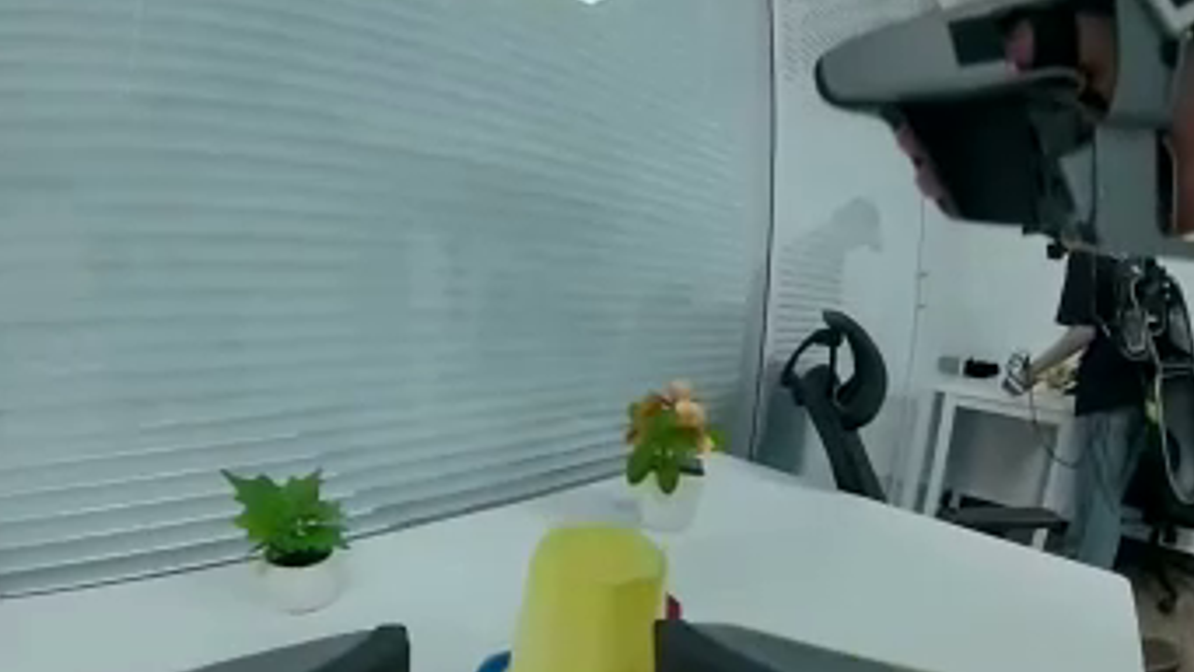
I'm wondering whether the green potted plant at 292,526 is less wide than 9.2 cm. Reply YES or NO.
YES
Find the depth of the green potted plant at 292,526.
351 mm
